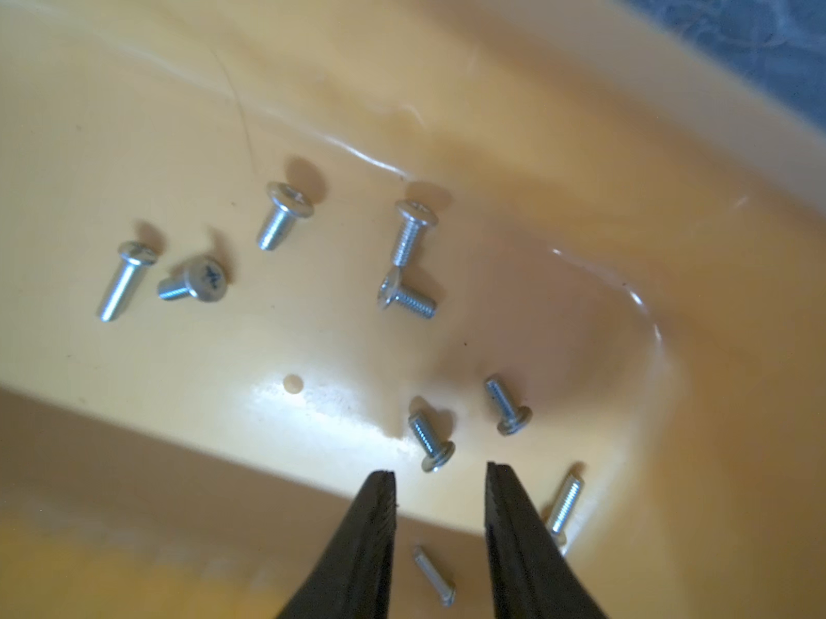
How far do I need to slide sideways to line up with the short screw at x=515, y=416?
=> Right by 0.9 inches.
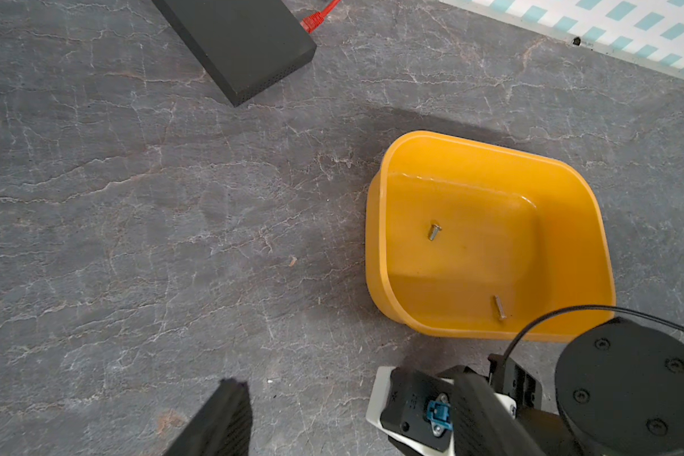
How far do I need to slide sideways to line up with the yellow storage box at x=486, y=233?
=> Right by 6.0 inches.
